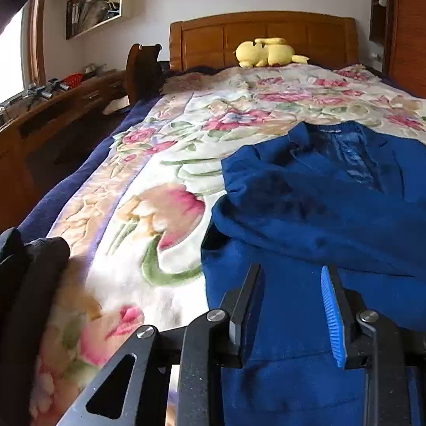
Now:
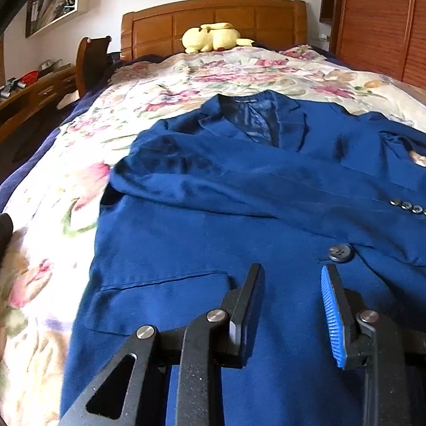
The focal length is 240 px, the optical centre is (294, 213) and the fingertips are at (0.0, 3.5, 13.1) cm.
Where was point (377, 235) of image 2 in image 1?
out of view
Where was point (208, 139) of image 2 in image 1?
[317, 179]
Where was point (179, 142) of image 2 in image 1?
[288, 182]
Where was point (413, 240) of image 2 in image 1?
out of view
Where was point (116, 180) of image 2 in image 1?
[225, 223]
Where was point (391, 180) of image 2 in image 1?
out of view
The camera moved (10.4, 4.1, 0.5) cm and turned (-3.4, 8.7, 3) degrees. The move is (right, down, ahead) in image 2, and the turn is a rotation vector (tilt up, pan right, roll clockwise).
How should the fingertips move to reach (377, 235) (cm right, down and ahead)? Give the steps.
In image 1: out of view, so can't triangulate
Estimated depth ≈ 20.4 cm
Right of the camera ≈ 7.4 cm
Down from the camera ≈ 2.0 cm
Offset = (right, down, depth) - fingertips = (7.4, 2.0, 20.4) - (0.0, 3.5, 13.1) = (7.4, -1.5, 7.3) cm
Is that point where the fingertips would close? no
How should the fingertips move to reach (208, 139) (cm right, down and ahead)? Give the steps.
In image 1: (317, 179)
Lens distortion: too large to triangulate
Estimated depth ≈ 32.1 cm
Right of the camera ≈ -12.4 cm
Down from the camera ≈ -10.7 cm
Offset = (right, down, depth) - fingertips = (-12.4, -10.7, 32.1) - (0.0, 3.5, 13.1) = (-12.4, -14.2, 19.0) cm
Is that point where the fingertips would close? no
